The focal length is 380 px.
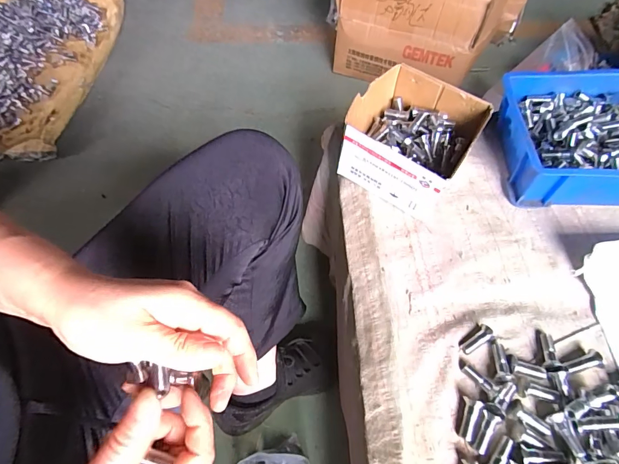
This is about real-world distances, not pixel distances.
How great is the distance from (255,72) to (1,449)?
1057mm

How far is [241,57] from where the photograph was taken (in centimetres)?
114.5

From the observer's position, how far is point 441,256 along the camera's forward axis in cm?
43.3

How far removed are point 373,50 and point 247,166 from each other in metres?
0.786

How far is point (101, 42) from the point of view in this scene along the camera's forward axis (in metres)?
1.122

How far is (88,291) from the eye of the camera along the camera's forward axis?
0.221m

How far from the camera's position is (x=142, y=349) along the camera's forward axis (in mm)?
221

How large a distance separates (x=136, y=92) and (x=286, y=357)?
86.0 centimetres

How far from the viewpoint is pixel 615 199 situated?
460 mm

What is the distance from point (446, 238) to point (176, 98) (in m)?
0.860

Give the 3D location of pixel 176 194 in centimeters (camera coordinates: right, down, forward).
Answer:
(-13.4, -3.8, 38.3)

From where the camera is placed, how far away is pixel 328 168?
586 mm

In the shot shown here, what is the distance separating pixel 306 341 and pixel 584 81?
21.59 inches

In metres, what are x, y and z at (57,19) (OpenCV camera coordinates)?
(-0.781, -0.657, 1.175)

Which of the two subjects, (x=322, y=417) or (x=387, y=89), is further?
(x=322, y=417)

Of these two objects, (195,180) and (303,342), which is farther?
(303,342)

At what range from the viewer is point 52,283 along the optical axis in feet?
0.731

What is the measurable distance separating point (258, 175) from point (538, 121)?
0.384m

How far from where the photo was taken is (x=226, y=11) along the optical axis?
123.1 centimetres

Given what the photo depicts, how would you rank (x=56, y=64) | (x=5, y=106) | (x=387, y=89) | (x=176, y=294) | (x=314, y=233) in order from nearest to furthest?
1. (x=176, y=294)
2. (x=387, y=89)
3. (x=314, y=233)
4. (x=5, y=106)
5. (x=56, y=64)

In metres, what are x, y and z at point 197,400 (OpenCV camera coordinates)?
(-0.070, 0.106, 0.240)

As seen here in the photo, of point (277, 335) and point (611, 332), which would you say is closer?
point (611, 332)

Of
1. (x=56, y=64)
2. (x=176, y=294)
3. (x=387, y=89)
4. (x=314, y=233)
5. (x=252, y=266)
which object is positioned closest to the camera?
(x=176, y=294)
